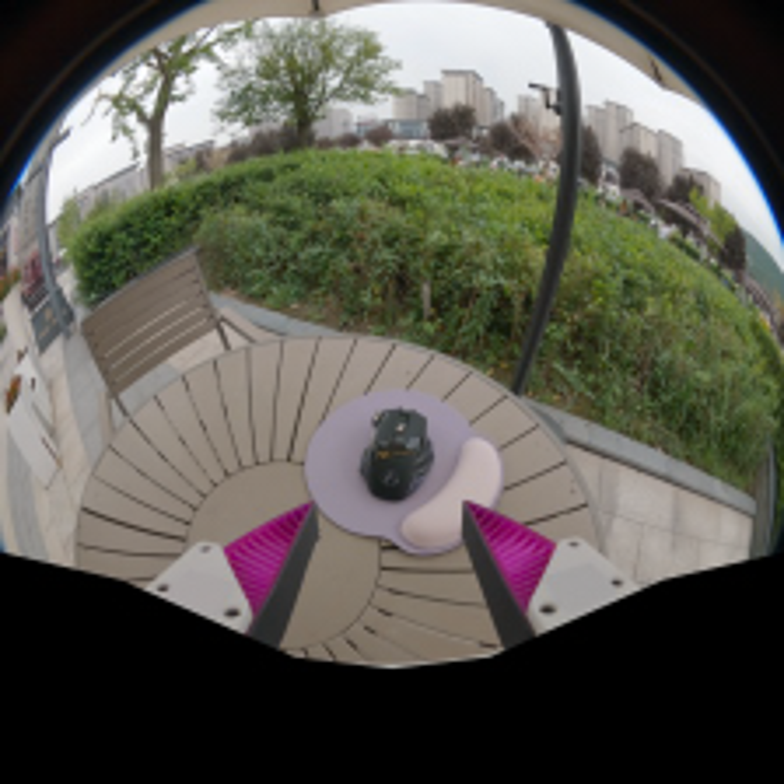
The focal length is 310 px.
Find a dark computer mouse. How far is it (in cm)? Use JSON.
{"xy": [397, 460], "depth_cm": 34.4}
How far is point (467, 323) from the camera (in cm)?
158.2
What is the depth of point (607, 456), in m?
1.25
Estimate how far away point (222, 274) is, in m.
2.31
